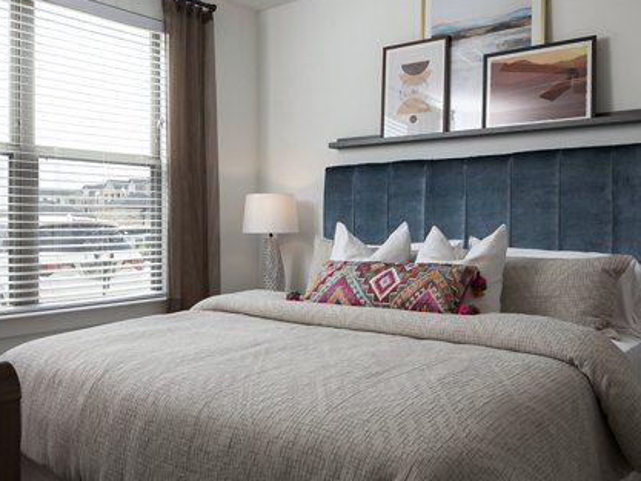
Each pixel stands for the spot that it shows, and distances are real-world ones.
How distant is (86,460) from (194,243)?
7.27 feet

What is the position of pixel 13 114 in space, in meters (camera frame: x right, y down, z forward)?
(-1.55, -0.64, 3.24)

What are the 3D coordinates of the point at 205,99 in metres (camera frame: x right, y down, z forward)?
(-0.73, -0.90, 3.98)

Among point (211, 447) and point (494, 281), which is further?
point (494, 281)

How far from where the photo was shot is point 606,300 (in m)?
2.46

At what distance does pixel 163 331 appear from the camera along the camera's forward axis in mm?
2426

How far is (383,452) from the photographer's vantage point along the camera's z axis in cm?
124

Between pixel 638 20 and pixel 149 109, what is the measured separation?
2.75 m

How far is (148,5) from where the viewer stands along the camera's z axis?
3.79 m

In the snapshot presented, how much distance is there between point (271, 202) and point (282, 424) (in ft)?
8.49

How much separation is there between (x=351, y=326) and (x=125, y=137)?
6.75 feet

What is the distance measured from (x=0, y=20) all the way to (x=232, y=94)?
149 cm

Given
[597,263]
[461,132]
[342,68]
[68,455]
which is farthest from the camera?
[342,68]

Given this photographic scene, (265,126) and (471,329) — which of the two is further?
(265,126)

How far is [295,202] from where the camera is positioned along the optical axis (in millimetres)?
4152

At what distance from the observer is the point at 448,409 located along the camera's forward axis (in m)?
1.39

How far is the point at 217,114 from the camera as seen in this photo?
4.16m

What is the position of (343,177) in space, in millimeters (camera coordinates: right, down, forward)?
(145, -390, 3815)

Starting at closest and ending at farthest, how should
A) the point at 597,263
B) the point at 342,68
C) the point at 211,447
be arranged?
the point at 211,447 → the point at 597,263 → the point at 342,68

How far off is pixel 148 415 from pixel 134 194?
92.8 inches

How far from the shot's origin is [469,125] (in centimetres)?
333

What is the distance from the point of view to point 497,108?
3199 mm
